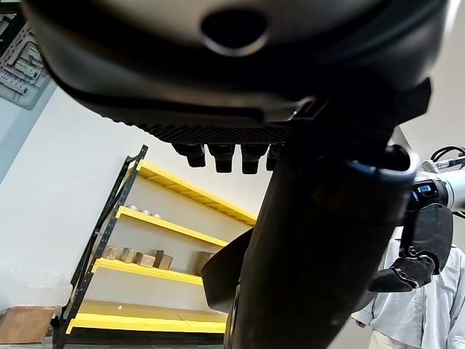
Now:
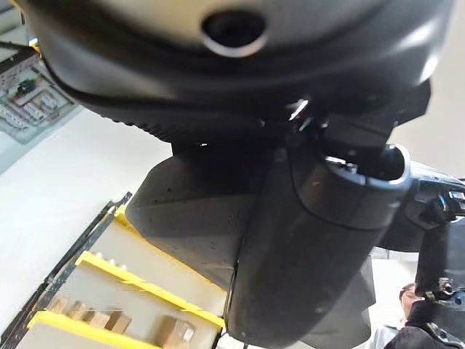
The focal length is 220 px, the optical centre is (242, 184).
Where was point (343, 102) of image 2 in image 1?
on the gripper
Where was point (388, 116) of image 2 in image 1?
on the gripper
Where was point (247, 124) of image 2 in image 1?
on the gripper
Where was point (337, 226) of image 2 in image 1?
on the gripper
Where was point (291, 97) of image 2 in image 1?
on the gripper
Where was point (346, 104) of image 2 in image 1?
on the gripper
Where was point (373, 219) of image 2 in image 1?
on the gripper
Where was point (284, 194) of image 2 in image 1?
moved
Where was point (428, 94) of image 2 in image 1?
on the gripper
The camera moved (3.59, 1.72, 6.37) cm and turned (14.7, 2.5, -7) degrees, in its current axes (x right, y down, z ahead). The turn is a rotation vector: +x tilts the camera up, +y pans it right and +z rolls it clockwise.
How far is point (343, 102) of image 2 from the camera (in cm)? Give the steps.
Match in image 1: it moves with the camera, so can't triangulate
Estimated depth ≈ 6.1 cm
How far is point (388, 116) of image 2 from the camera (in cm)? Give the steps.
Match in image 1: it moves with the camera, so can't triangulate
Estimated depth ≈ 6.2 cm
